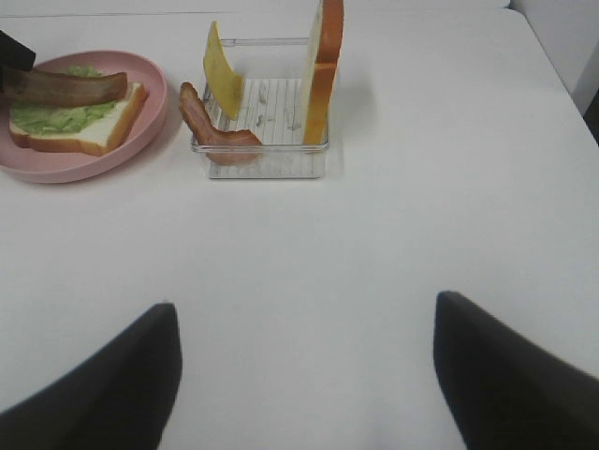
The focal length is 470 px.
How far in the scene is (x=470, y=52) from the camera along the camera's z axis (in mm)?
597

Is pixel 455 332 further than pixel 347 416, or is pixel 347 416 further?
pixel 347 416

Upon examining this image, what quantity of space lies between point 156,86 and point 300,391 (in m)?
0.382

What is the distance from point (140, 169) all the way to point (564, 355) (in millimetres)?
416

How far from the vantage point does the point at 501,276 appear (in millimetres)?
392

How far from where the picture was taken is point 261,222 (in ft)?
1.440

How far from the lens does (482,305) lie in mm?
376

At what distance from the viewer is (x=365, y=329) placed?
14.44 inches

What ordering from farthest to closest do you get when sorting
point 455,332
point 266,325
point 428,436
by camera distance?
1. point 266,325
2. point 428,436
3. point 455,332

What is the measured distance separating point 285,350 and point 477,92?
37.6 cm

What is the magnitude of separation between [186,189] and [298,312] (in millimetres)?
177

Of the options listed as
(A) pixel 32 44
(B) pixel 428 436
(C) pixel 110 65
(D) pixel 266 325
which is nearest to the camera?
(B) pixel 428 436

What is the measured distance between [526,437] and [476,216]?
14.89 inches

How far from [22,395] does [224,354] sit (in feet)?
0.485

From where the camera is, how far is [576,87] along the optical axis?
53.4 cm

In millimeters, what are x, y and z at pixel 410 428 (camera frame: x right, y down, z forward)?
(75, 150, 320)

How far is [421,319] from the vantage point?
1.215 ft

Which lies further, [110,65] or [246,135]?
[110,65]

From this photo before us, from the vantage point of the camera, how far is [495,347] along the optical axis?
0.090 meters

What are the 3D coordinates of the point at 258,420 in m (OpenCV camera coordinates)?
(-0.029, 0.148, 0.328)

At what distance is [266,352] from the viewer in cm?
35.9

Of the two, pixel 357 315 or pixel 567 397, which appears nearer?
pixel 567 397

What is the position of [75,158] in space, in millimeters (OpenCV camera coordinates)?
(-237, -51, 498)
